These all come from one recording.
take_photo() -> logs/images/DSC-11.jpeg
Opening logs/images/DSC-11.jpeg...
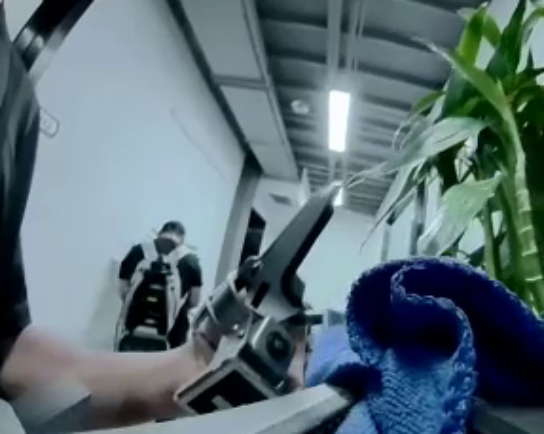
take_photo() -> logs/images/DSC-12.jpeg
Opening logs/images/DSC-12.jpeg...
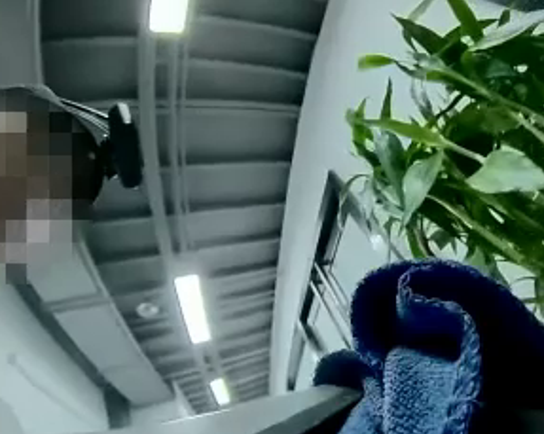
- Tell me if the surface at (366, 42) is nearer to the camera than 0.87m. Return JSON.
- {"answer": false}
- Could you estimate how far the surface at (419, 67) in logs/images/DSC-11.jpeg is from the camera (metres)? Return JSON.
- {"answer_m": 2.44}
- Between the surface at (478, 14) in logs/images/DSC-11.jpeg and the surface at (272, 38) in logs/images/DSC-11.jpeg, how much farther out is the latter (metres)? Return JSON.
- {"answer_m": 2.46}
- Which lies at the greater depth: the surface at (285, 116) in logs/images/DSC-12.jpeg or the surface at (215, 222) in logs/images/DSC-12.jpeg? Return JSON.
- {"answer": "surface at (215, 222) in logs/images/DSC-12.jpeg"}
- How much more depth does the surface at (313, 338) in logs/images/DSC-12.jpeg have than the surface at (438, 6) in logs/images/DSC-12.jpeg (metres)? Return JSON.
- {"answer_m": 2.05}
